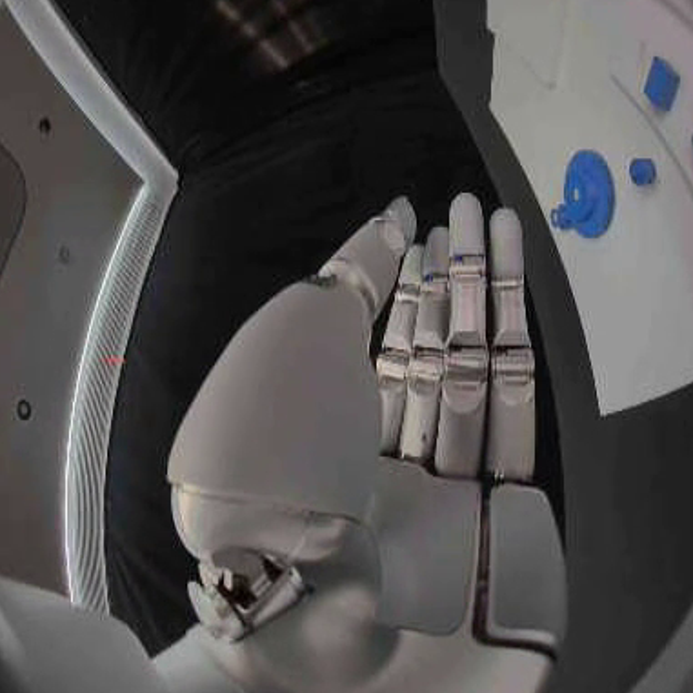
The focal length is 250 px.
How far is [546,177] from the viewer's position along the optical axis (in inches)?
7.42

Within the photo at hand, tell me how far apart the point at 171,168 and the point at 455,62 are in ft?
6.70

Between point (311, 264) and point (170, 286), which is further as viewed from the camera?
point (170, 286)

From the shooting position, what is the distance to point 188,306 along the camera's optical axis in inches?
41.56

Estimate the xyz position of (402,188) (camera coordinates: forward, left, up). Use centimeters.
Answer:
(77.3, -19.8, 44.0)

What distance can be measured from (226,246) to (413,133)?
92.4cm

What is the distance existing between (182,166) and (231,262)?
1232 millimetres

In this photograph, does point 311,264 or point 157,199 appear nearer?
point 311,264

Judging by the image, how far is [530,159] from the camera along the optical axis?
212 millimetres

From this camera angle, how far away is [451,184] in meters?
0.71

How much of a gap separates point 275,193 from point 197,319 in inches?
22.95

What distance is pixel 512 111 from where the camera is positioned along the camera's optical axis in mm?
218

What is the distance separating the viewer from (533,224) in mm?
254

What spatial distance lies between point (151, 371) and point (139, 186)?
109.6 cm

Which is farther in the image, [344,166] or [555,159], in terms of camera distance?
[344,166]

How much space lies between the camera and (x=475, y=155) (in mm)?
694

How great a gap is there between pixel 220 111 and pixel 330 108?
740 millimetres

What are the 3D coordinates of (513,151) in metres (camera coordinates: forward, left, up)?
(0.249, -0.234, 0.209)

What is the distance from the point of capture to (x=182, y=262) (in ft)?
3.82

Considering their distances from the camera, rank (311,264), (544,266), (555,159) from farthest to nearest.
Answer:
(311,264), (544,266), (555,159)

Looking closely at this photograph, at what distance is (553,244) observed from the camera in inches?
8.51

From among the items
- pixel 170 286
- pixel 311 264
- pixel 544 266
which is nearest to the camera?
pixel 544 266

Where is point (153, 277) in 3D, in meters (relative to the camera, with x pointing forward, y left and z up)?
(1.275, 1.242, 0.323)
